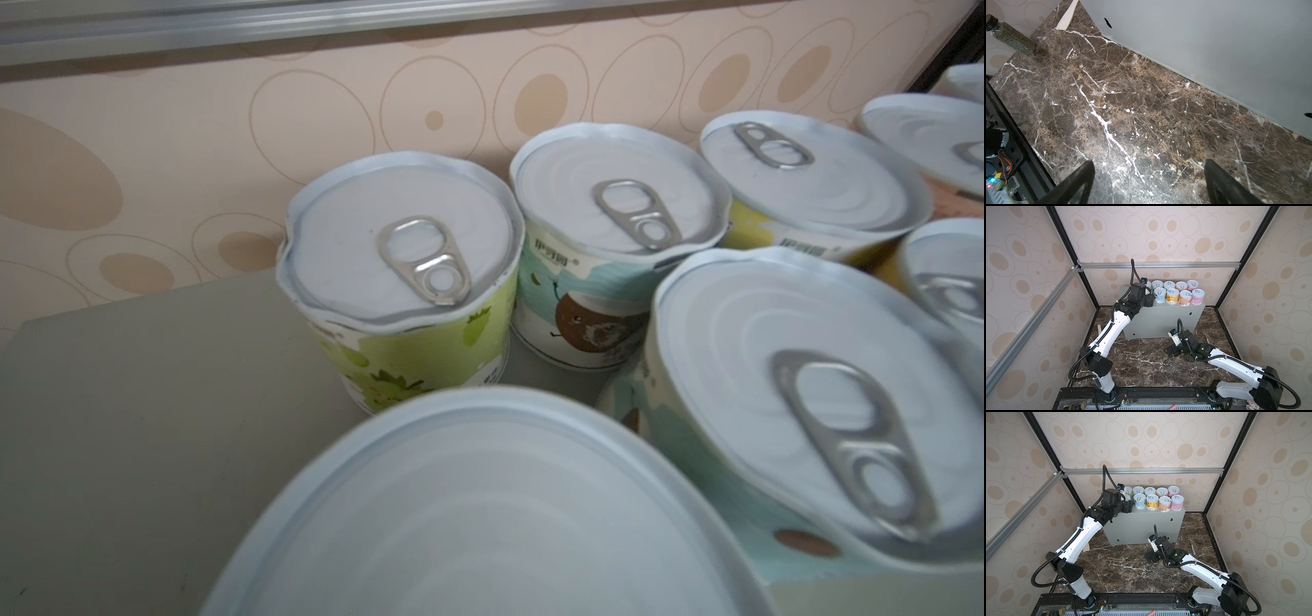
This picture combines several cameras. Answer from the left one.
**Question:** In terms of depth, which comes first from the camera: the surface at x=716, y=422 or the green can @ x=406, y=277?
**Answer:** the surface at x=716, y=422

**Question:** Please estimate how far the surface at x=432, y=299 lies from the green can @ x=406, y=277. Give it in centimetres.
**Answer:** 1.0 cm

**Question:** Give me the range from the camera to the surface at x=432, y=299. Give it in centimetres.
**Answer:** 9.0 cm

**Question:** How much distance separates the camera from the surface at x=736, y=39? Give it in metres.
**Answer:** 0.358 m

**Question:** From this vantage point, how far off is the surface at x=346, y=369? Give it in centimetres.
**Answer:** 10.8 cm

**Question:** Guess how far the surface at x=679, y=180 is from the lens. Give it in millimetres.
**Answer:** 122 mm

